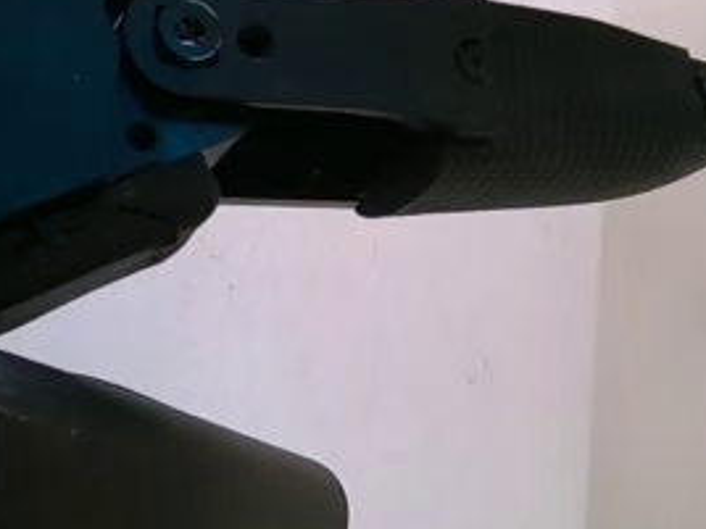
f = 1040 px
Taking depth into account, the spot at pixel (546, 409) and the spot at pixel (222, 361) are 29 centimetres apart.
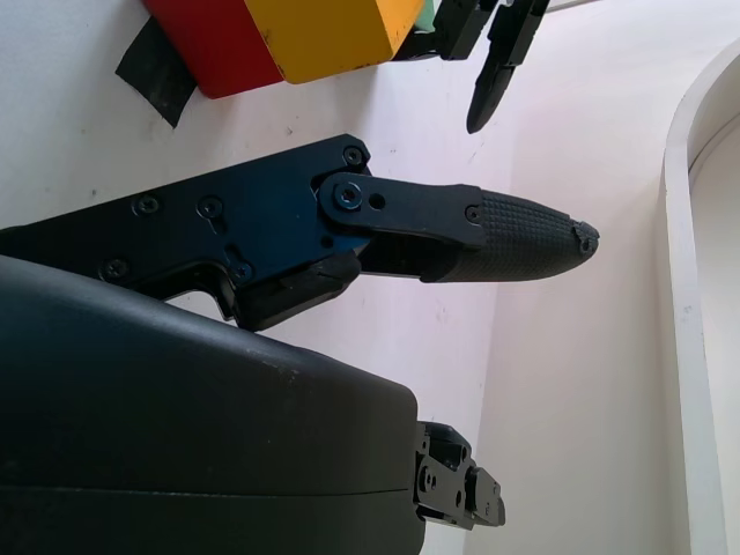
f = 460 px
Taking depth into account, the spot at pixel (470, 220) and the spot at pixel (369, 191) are 2 centimetres apart.
